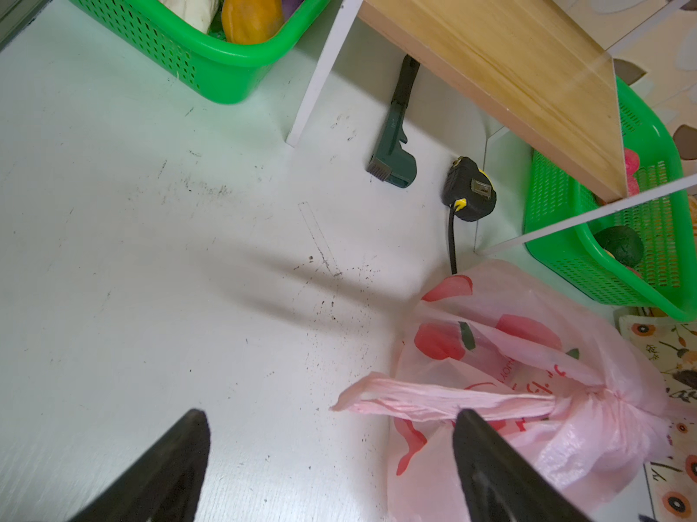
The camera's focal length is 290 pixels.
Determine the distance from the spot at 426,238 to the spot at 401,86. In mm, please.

208 millimeters

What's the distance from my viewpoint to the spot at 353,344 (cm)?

30.4 centimeters

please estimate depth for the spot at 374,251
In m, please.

0.344 meters

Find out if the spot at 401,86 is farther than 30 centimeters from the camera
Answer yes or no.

yes

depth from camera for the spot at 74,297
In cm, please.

21.6 centimeters

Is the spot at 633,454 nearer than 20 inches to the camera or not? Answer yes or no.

yes

